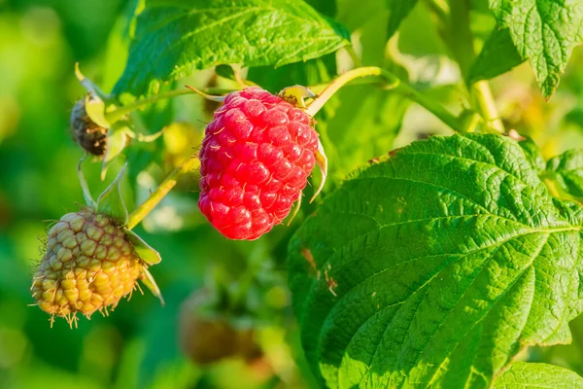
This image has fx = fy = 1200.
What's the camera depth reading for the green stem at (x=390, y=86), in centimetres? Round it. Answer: 19
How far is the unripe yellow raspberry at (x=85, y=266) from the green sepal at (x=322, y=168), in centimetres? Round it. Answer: 4
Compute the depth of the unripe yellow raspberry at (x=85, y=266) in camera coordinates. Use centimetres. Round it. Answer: 19
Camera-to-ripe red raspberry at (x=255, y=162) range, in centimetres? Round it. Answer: 17
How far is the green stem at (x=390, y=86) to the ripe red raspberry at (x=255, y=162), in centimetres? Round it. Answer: 3
